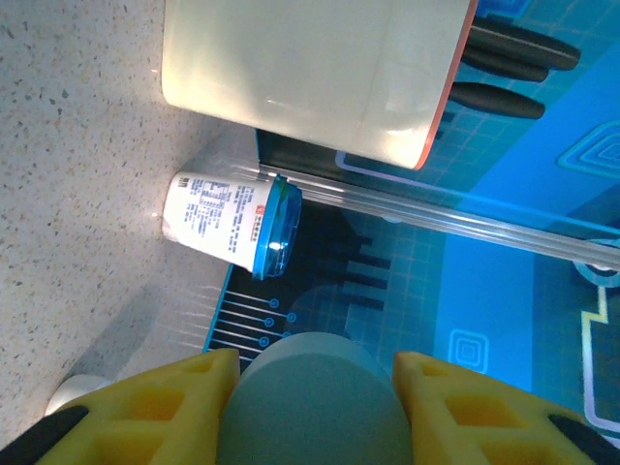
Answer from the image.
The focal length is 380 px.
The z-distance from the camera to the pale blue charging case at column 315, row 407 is 7 cm.
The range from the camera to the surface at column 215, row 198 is 33 cm.
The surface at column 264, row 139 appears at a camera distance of 71 cm.
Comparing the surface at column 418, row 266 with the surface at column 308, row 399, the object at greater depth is the surface at column 418, row 266.
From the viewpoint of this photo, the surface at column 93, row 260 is 24 cm away.
